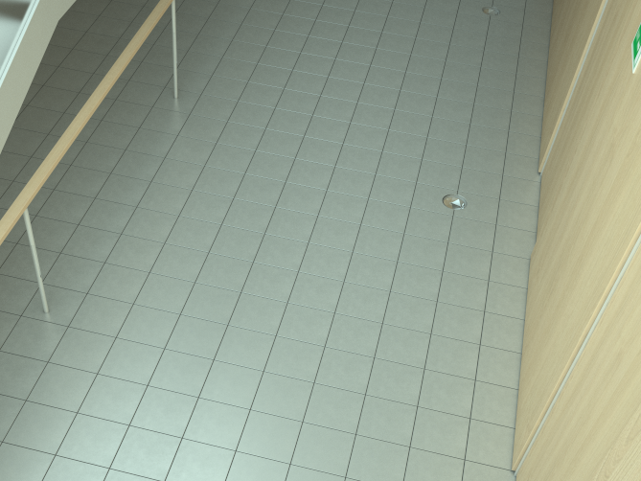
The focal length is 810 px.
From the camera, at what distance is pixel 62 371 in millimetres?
4840

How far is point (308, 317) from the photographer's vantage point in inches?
214

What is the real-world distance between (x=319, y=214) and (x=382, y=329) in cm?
123

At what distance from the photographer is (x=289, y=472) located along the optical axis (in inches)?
175

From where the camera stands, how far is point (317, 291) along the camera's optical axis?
5634 mm

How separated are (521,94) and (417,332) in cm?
326

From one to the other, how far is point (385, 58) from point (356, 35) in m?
0.46

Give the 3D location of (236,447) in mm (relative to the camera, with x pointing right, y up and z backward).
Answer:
(-476, -1163, -4528)

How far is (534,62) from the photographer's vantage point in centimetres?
836

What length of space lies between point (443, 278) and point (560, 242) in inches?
37.5

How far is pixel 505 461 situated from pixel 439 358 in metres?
0.85

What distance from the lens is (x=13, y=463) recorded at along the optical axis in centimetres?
428

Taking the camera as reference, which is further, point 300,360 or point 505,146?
point 505,146

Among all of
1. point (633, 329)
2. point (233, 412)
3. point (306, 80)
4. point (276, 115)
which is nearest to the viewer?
point (633, 329)

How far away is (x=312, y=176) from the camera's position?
6.65 meters

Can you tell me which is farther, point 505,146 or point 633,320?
point 505,146

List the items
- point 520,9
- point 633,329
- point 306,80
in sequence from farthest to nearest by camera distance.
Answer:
point 520,9 → point 306,80 → point 633,329

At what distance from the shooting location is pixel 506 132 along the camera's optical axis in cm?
739

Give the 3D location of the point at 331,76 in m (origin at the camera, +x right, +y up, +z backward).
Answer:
(0.08, 1.38, -7.84)

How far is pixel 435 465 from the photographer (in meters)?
4.59

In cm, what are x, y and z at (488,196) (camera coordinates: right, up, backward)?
(128, 30, -667)

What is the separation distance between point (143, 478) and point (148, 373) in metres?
0.79
